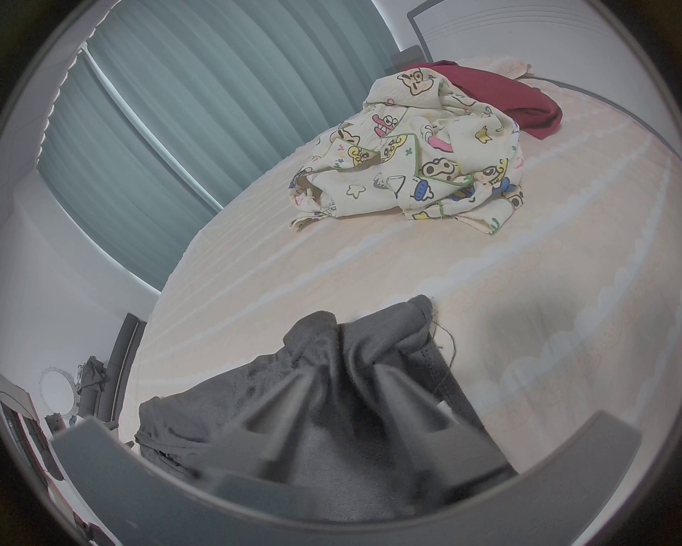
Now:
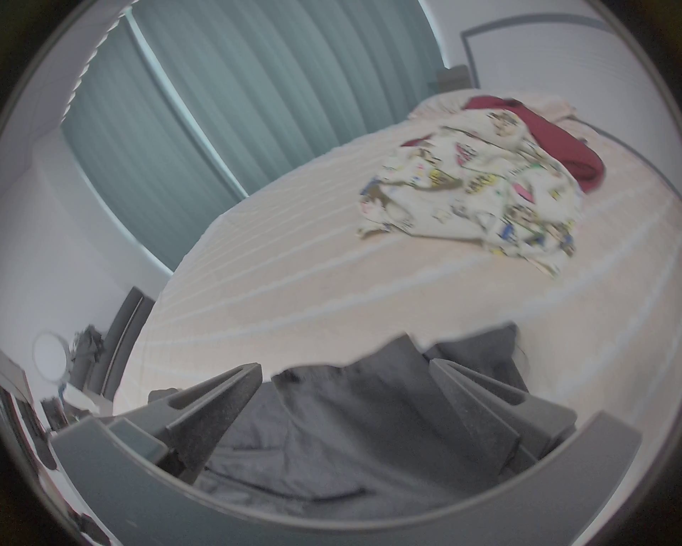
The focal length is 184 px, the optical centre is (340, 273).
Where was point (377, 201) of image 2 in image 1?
[308, 191]
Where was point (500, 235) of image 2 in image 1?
[414, 196]
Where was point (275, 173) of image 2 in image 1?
[248, 183]
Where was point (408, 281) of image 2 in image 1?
[327, 265]
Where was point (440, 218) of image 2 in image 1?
[354, 193]
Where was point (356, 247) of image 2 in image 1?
[291, 240]
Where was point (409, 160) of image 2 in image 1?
[331, 144]
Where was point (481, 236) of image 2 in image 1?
[397, 203]
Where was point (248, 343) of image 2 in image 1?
[206, 345]
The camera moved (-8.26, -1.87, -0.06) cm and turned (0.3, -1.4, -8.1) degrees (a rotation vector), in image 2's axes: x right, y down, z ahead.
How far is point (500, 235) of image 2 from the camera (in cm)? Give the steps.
Same point in image 1: (414, 196)
Lens distortion: too large to triangulate
Depth by eye ≈ 14.7 cm
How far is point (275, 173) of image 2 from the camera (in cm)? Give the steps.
Same point in image 1: (248, 183)
Lens distortion: too large to triangulate
Depth by eye ≈ 126.4 cm
